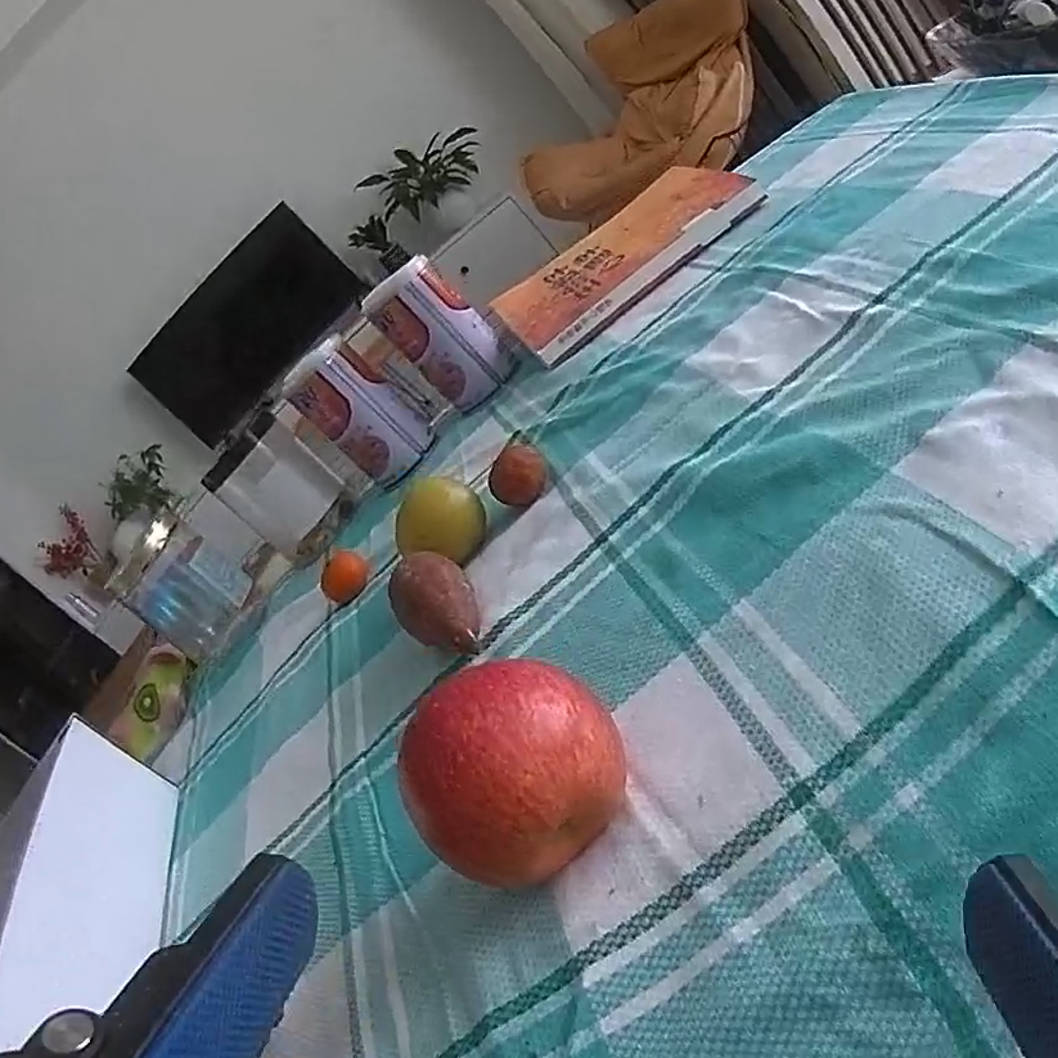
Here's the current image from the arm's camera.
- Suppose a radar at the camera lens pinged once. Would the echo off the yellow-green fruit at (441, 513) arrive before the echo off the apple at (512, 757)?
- No
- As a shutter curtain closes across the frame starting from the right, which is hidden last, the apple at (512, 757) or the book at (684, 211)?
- The apple
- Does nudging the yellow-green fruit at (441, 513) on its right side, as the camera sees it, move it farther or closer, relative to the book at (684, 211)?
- Farther
